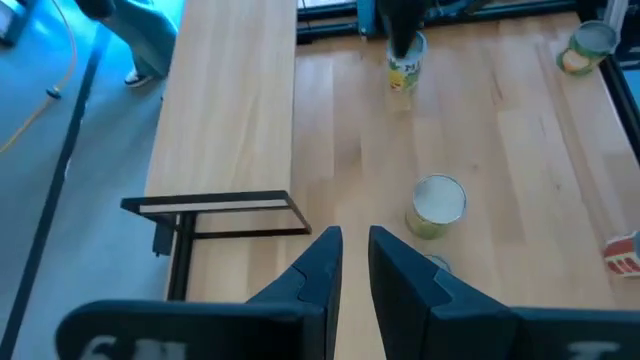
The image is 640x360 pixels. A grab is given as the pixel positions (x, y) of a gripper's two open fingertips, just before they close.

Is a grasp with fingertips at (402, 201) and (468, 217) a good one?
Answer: Yes

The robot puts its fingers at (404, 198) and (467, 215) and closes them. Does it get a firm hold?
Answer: Yes

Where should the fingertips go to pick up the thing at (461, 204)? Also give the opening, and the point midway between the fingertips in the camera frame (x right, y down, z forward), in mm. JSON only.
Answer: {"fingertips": [[406, 189], [465, 222]], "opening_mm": 88, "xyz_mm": [155, 30, 444]}

